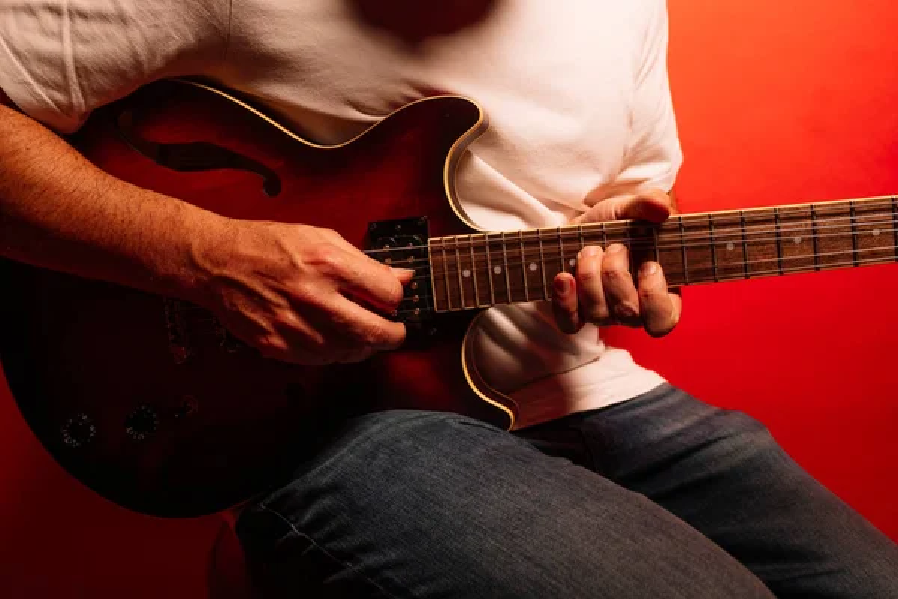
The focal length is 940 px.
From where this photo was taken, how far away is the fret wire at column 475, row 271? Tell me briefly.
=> Estimated at 719 mm.
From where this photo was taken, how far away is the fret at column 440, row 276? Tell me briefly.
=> Estimated at 721 mm.
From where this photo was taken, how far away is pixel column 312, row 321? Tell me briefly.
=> Estimated at 677 mm.
